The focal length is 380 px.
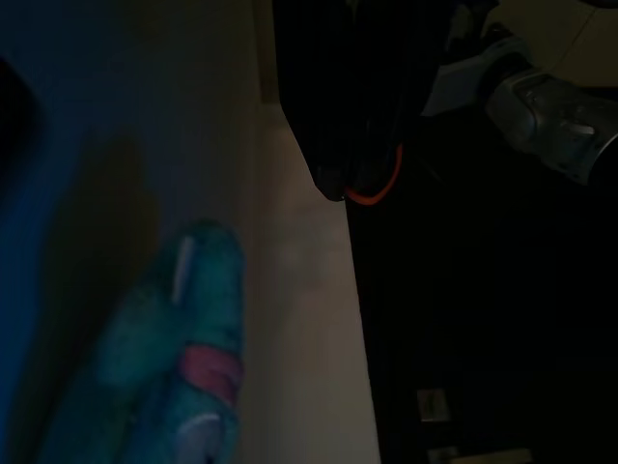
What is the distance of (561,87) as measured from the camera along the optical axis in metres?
0.288

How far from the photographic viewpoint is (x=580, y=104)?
274mm

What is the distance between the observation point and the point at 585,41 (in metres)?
0.857

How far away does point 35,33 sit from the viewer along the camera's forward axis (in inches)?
3.40

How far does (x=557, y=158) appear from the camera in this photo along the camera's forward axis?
0.286 m

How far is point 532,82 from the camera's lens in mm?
292

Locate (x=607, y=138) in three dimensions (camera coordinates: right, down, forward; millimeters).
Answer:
(206, -70, 258)

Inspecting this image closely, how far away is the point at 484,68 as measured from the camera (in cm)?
29.6

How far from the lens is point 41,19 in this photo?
0.088 meters

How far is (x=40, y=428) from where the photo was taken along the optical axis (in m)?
0.077
